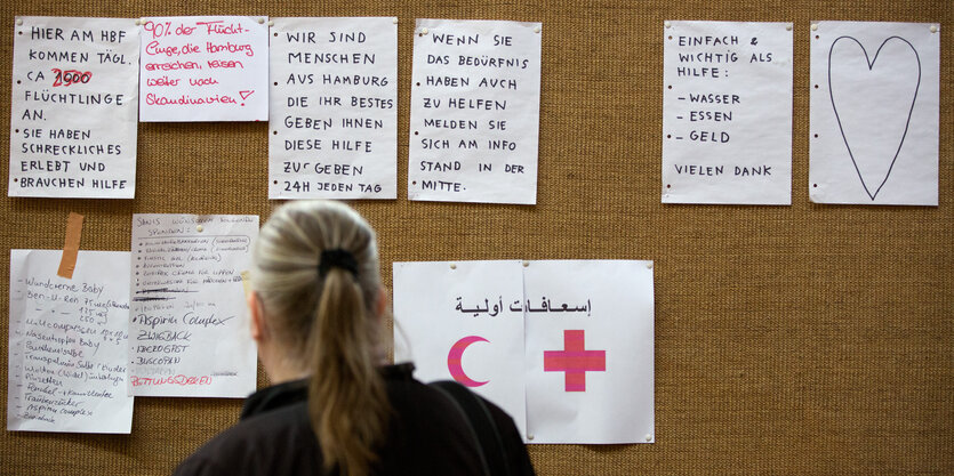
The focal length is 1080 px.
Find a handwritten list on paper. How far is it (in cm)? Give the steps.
Position in the image: (474, 111)
Endpoints: (472, 200), (477, 22)
Size in the image = sqrt((477 - 472)^2 + (200 - 22)^2) = 178 px
True size ≈ 29.5 cm
Depth = focal length * true size / size in the image = 1080 * 29.5 / 178 = 179.0 cm
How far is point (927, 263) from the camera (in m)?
1.802
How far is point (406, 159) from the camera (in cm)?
179.4
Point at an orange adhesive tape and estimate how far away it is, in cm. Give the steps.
Position in the image: (71, 245)
Endpoints: (65, 277), (77, 214)
Size in the image = sqrt((77 - 65)^2 + (277 - 214)^2) = 64 px
True size ≈ 10.8 cm
Depth = focal length * true size / size in the image = 1080 * 10.8 / 64 = 182.2 cm
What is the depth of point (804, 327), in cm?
179.1
